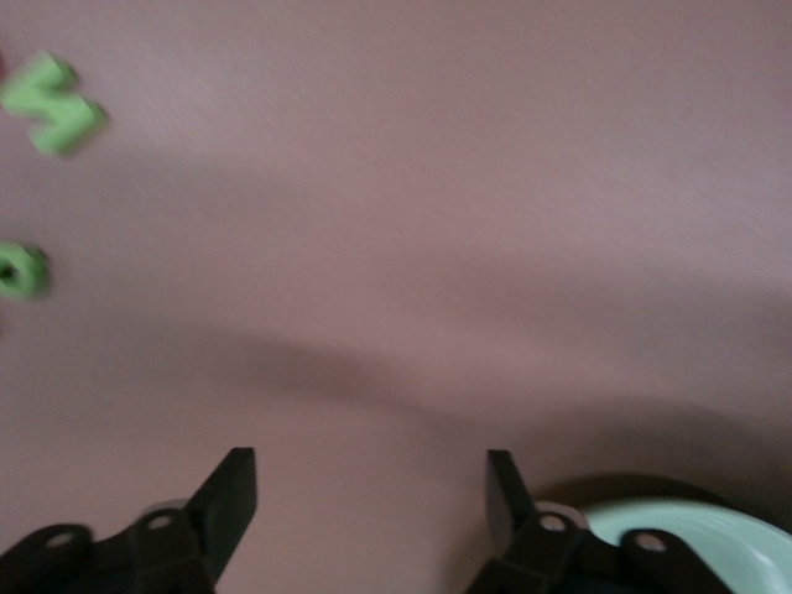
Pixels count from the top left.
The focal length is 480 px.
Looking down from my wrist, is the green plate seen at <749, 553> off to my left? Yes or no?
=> no
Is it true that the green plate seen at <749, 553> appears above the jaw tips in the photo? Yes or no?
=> no
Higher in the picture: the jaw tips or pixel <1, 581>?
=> the jaw tips
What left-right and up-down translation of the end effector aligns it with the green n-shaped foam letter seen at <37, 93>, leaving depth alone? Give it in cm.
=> left 14.7 cm, up 14.8 cm
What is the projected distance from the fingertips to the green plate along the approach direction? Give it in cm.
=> 7.2 cm
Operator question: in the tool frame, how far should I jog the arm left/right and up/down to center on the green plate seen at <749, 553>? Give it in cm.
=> right 18.8 cm, down 7.2 cm
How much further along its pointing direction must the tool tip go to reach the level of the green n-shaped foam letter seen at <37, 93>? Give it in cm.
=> 5.5 cm
